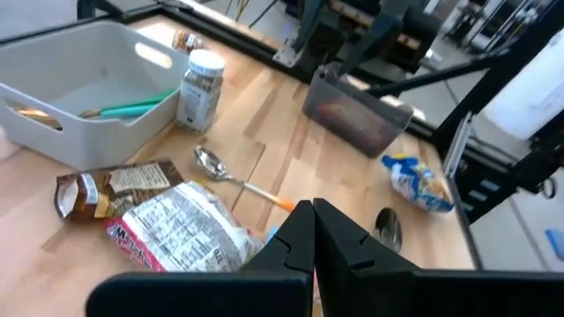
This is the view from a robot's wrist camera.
the spice jar at (200, 87) measured length: 0.11 m
the spice jar at (200, 87) range from camera: 0.36 m
the spice jar at (200, 87) grip opening: 0.05 m
